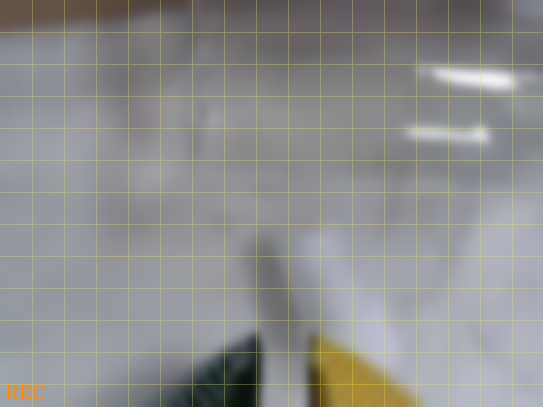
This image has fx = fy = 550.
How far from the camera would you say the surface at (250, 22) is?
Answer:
15.1cm
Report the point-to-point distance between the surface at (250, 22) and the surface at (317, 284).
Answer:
7.5cm
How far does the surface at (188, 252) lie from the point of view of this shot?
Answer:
15.9cm
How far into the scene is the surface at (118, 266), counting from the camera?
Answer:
15.6cm
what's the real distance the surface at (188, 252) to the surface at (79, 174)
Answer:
3.6cm
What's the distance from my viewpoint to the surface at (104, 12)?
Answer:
14.3cm
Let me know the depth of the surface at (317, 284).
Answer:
16.0cm
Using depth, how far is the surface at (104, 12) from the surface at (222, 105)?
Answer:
3.6cm
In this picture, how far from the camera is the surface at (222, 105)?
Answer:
15.0cm
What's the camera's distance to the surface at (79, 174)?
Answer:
15.2cm
